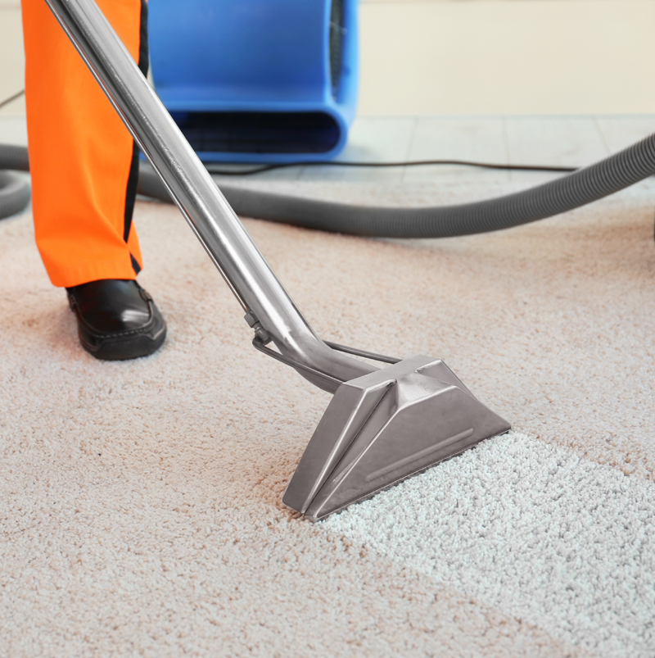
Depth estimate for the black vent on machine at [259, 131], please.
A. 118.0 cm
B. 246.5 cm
B
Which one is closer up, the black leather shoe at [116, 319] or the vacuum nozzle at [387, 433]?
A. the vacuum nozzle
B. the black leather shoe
A
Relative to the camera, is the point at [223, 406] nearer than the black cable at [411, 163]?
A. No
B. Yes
B
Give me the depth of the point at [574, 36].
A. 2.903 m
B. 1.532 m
A
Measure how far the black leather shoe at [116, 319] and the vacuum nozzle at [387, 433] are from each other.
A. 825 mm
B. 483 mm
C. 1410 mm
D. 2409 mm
B
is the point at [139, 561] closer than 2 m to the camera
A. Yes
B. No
A
